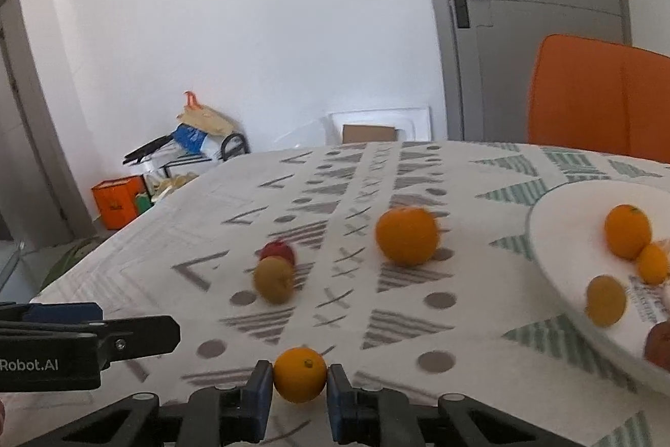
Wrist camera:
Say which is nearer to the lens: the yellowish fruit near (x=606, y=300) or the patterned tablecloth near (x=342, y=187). the yellowish fruit
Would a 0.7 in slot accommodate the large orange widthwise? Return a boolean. false
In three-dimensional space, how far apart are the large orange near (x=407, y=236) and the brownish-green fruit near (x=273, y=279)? 3.4 in
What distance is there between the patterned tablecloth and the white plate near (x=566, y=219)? 8.4 in
